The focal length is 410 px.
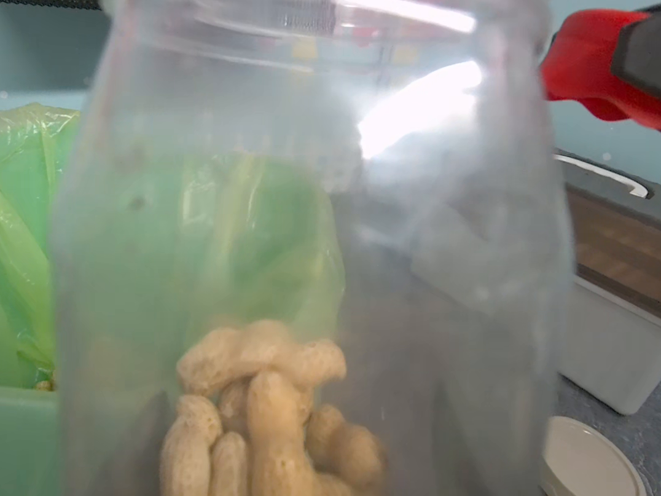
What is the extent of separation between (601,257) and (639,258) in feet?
0.111

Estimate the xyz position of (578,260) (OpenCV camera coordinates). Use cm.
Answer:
(28.3, 1.0, 50.5)

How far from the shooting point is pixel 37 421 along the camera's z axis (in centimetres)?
10.7

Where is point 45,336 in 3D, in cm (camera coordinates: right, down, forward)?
(-19.2, 5.5, 27.0)

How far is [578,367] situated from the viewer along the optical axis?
21.51 inches

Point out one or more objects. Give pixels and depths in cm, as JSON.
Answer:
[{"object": "beige lid", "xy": [591, 478], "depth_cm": 36.4}]

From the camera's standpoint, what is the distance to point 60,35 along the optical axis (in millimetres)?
447

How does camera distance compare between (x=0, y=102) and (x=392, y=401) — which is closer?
(x=392, y=401)

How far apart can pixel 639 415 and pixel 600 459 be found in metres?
0.217

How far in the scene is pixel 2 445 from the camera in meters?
0.109

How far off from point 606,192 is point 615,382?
0.682ft

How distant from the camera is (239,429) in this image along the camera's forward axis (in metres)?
0.103

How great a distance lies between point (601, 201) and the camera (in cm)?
48.9

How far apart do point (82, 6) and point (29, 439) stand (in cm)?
33.0

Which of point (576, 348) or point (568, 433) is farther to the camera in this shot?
point (576, 348)

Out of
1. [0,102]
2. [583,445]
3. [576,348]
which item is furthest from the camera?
[576,348]

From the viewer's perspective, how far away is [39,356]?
268 mm

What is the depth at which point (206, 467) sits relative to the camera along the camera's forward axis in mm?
76
